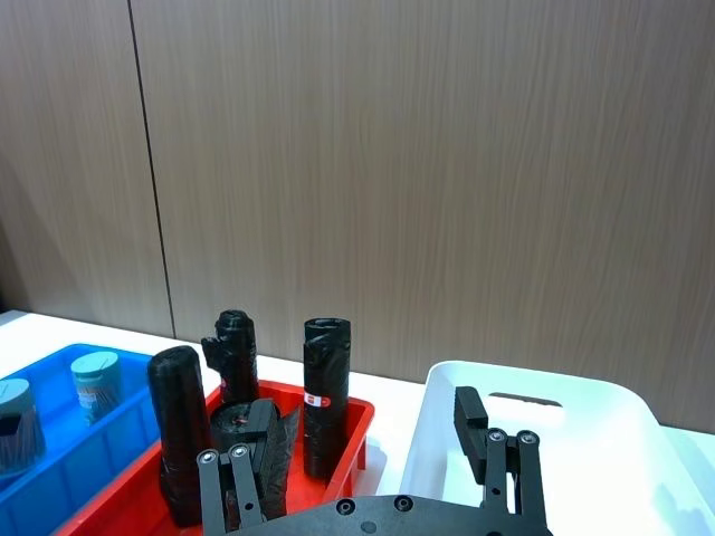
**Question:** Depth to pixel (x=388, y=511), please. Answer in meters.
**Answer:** 0.100 meters

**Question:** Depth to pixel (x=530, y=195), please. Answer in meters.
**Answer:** 0.505 meters

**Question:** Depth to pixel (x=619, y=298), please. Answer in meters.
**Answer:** 0.508 meters

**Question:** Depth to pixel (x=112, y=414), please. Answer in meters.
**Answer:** 0.439 meters

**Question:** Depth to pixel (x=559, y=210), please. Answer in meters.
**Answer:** 0.500 meters

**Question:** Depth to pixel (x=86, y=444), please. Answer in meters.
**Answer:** 0.407 meters

